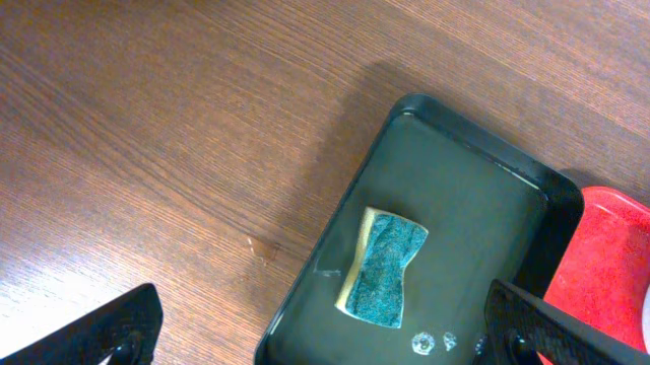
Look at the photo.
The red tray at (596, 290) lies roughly 14 inches from the fingertips.
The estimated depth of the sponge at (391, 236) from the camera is 11 inches.
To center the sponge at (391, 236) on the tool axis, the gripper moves 2 inches right and 4 inches down.
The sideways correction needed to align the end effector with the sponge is 2 inches right.
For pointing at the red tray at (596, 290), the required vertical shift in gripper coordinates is down.
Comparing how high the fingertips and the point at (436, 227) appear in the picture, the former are lower.
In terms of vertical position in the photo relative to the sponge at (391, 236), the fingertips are further down.
